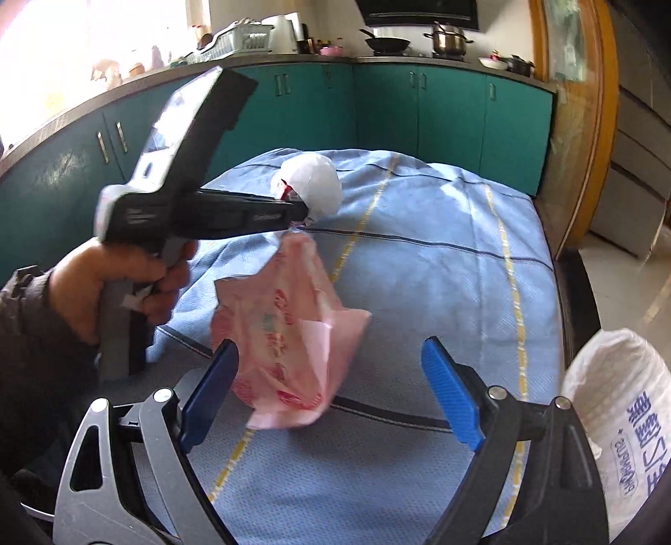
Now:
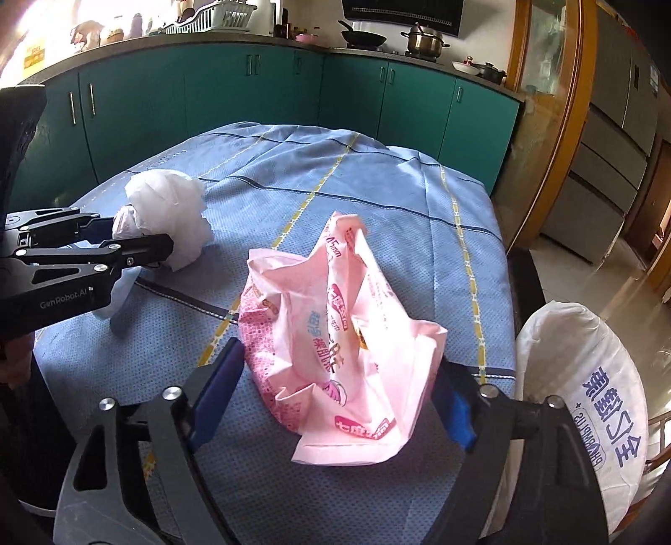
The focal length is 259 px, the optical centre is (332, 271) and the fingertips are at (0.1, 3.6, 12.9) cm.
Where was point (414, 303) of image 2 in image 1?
[460, 358]
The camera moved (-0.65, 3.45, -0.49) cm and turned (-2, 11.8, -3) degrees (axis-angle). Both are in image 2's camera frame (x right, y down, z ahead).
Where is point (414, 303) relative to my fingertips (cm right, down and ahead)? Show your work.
In image 1: (460, 358)
Lens distortion: too large to triangulate
Estimated depth ~ 16.6 cm
Right of the camera ~ 5.4 cm
Down from the camera ~ 2.1 cm
Offset = (right, down, depth) - fingertips = (5.4, 2.1, 16.6) - (0.1, 3.6, 12.9) = (5.3, -1.5, 3.7) cm
Between the fingers? no
